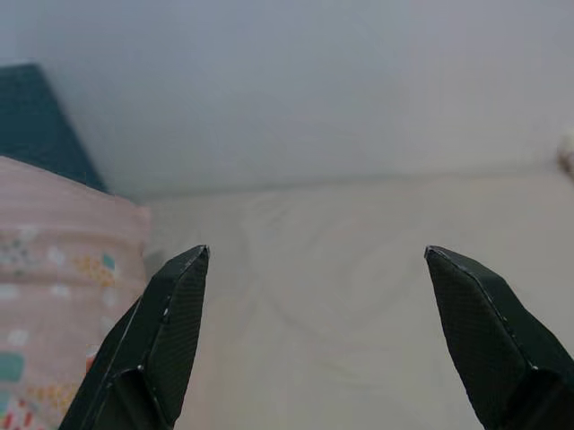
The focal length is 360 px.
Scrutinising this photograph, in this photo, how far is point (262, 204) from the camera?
100.6cm

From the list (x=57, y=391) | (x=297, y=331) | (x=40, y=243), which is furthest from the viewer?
(x=297, y=331)

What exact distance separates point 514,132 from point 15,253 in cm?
99.0

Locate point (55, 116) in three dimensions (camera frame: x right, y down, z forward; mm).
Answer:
(-640, -257, 997)

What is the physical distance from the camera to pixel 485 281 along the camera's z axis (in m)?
0.08

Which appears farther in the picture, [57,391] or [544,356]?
[57,391]

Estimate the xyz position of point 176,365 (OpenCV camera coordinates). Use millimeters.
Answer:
(-25, 35, 80)

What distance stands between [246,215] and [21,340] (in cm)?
61.9

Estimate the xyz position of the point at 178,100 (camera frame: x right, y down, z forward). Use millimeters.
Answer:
(-280, -284, 941)

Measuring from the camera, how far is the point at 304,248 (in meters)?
0.81

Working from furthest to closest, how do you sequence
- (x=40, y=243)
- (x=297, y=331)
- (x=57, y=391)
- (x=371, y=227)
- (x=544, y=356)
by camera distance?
(x=371, y=227) > (x=297, y=331) > (x=40, y=243) > (x=57, y=391) > (x=544, y=356)

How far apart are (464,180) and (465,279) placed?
92.6cm

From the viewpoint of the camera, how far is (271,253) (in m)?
0.82

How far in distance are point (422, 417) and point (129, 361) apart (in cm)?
50.8

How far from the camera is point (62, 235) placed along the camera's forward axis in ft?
1.62

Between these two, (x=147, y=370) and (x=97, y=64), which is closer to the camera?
(x=147, y=370)

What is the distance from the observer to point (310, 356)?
1.879ft

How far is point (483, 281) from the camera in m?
0.09

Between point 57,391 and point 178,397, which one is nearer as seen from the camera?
point 178,397

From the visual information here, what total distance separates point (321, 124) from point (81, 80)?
651mm

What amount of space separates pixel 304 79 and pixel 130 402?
2.865 feet

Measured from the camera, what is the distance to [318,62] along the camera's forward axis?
2.765ft

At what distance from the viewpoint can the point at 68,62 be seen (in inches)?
37.12
